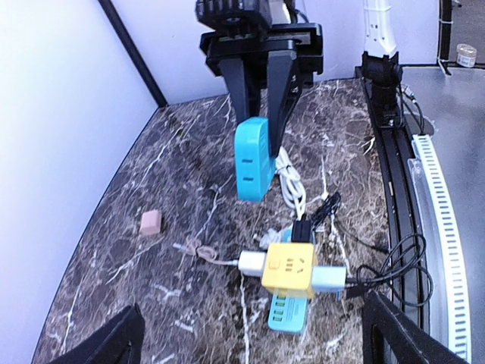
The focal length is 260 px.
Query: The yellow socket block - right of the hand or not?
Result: Yep.
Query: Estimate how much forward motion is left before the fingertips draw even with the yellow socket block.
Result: 17.7 centimetres.
